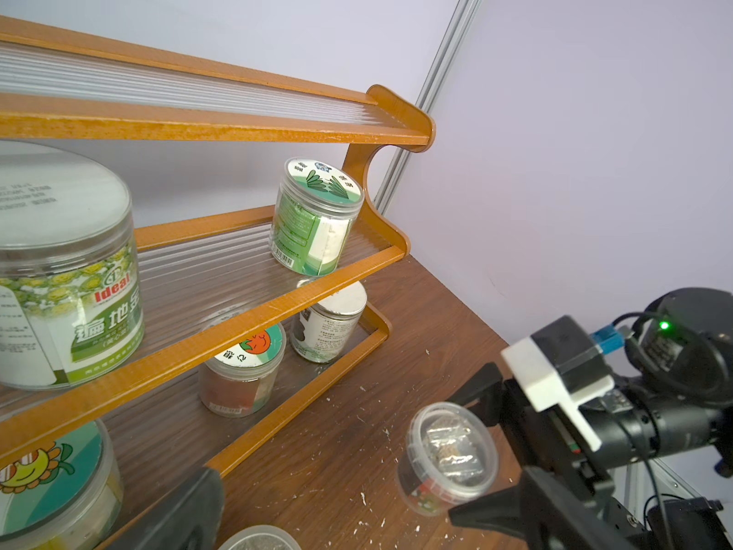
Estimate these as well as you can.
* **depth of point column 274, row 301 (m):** 0.29
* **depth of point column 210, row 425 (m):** 0.33
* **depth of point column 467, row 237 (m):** 0.75
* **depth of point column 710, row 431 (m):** 0.21
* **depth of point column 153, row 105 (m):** 0.18
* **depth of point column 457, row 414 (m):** 0.25
